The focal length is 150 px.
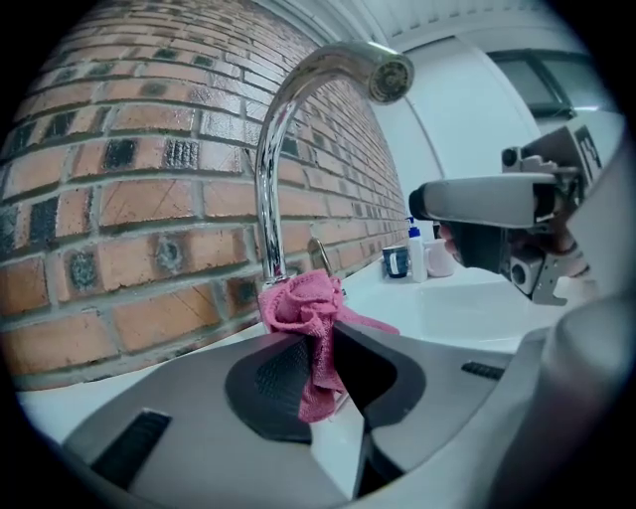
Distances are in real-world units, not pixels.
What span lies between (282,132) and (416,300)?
0.378m

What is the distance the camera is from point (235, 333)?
0.158 meters

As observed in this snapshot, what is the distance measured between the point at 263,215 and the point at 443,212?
0.137 meters

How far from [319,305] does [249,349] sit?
52 mm

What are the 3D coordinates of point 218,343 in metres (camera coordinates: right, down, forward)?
(-0.118, 0.106, 0.138)

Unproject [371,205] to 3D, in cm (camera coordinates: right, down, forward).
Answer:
(19.4, -18.1, 54.0)

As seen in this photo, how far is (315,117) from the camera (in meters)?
0.343

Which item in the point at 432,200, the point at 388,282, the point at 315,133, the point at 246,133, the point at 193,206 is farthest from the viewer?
the point at 388,282

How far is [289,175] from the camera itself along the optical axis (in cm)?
25.6

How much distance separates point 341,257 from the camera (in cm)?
34.8

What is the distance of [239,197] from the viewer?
7.23 inches

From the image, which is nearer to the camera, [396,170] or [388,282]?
[388,282]

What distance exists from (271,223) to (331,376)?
138 mm

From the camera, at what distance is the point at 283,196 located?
0.792 ft

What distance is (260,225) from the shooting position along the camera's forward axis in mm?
131

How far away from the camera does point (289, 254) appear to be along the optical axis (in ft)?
0.785

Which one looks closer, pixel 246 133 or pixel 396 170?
pixel 246 133
